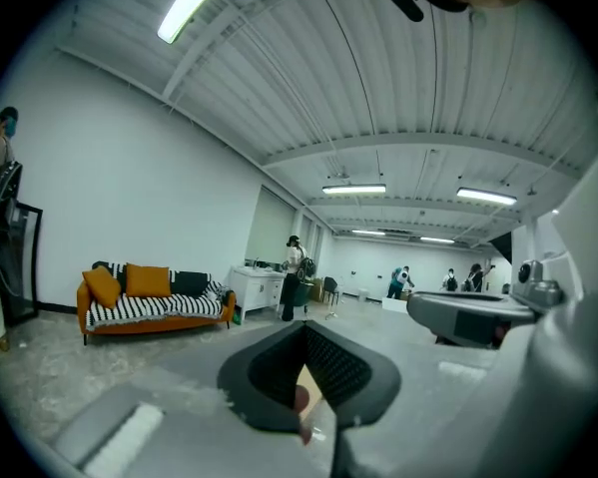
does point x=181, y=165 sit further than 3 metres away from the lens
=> Nope
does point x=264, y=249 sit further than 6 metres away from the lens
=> Nope
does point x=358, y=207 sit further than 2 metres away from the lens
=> Yep
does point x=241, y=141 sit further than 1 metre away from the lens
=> Yep
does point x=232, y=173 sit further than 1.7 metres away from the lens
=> Yep
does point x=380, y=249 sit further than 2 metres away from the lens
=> Yep
